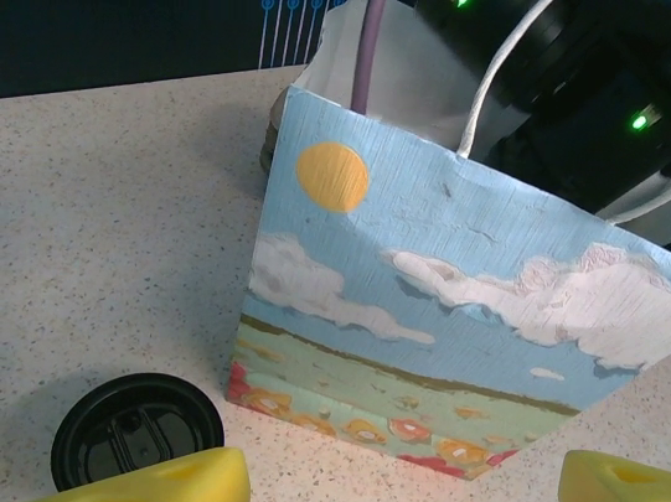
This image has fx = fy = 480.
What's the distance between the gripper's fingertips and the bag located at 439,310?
approximately 14.0 centimeters

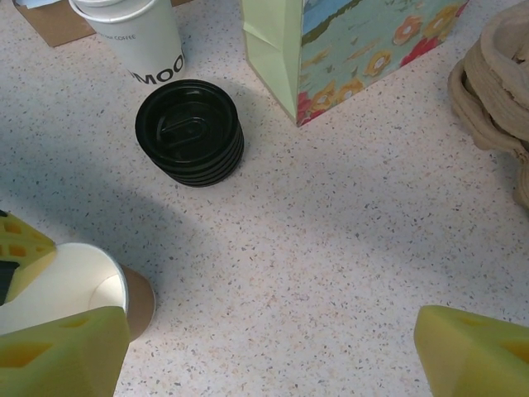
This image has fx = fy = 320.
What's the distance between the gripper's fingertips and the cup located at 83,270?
approximately 22.9 centimeters

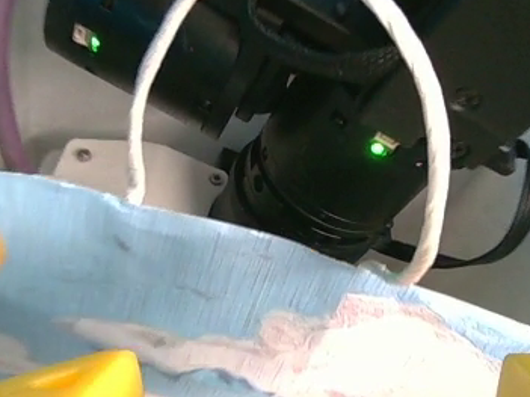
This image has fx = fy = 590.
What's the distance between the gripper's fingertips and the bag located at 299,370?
approximately 8.7 centimeters

